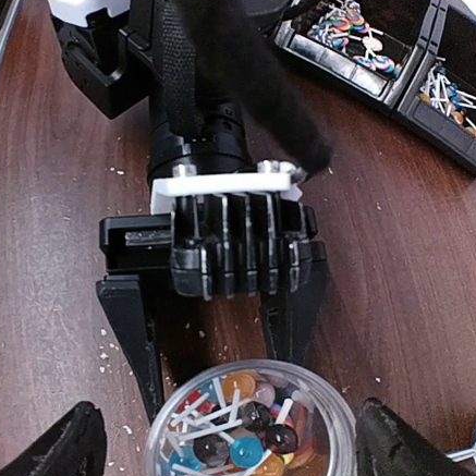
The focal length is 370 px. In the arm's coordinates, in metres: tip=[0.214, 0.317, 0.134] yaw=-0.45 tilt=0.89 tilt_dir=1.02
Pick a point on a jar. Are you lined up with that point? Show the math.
Jar: at (253, 424)
Going straight down, the gripper lands at: (214, 415)
Gap right in the picture ≈ 0.016 m
Gap up in the picture ≈ -0.004 m
Picture right, in the arm's axes = (cos(yaw), sin(yaw)) = (cos(-0.45), sin(-0.45)) = (0.900, -0.435)
Picture up, in the arm's axes = (-sin(yaw), cos(yaw)) = (0.435, 0.900)
Move = gap right × picture right + gap up × picture up = 0.016 × (0.900, -0.435) + (-0.004) × (0.435, 0.900) = (0.013, -0.011) m
Target = tip + move = (0.214, 0.317) + (0.013, -0.011) = (0.227, 0.306) m
Length of the move = √(0.013² + (-0.011)²) = 0.017 m
Lined up (within 0.02 m)? 0.017 < 0.02, so yes
